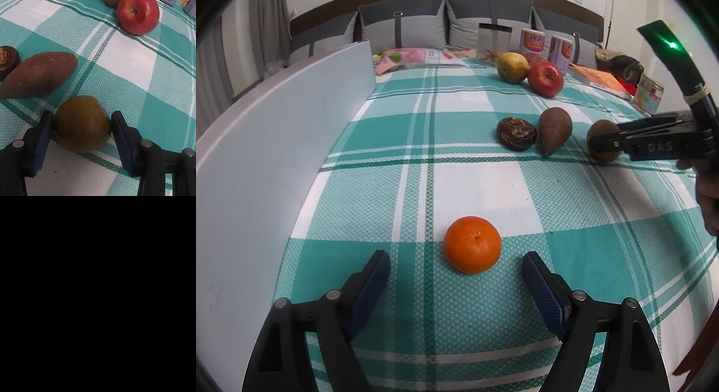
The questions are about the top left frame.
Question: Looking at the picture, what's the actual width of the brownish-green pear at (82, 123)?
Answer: 1.7 in

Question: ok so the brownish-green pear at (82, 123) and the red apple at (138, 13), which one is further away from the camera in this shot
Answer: the red apple

